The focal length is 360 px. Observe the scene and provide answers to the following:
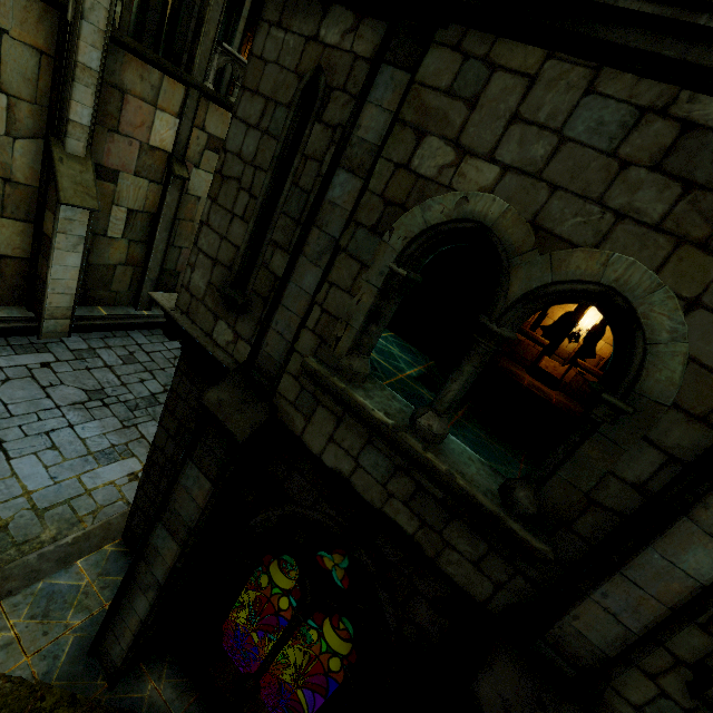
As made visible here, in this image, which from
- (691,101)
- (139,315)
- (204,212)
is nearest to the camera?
(691,101)

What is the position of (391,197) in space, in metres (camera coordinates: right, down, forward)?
(0.31, -1.40, 3.15)

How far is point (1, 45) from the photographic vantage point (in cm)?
797

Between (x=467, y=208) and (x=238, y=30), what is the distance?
54.6 feet

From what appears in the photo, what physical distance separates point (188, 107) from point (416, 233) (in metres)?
12.5

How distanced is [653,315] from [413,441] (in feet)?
6.42

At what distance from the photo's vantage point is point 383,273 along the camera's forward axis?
3270 millimetres

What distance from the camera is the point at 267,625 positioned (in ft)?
23.4

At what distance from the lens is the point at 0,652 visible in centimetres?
521

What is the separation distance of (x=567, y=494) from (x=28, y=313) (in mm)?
14628

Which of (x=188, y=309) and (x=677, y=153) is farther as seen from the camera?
(x=188, y=309)

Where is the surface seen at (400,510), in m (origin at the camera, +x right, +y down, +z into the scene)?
(0.43, 1.51, 3.49)

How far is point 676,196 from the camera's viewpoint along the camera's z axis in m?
2.25

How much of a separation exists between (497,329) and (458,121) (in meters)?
1.66

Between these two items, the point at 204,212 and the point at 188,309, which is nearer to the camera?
the point at 204,212

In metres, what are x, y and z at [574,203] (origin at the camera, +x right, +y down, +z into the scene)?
(1.53, -1.08, 2.51)

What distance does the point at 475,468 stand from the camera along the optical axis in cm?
327

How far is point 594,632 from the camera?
8.66ft

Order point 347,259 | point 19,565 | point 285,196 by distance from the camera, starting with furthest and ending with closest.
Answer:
point 19,565, point 285,196, point 347,259

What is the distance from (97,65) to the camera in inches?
353

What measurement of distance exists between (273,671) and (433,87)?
9017mm

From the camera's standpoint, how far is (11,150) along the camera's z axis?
9.05m

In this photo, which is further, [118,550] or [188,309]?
[118,550]
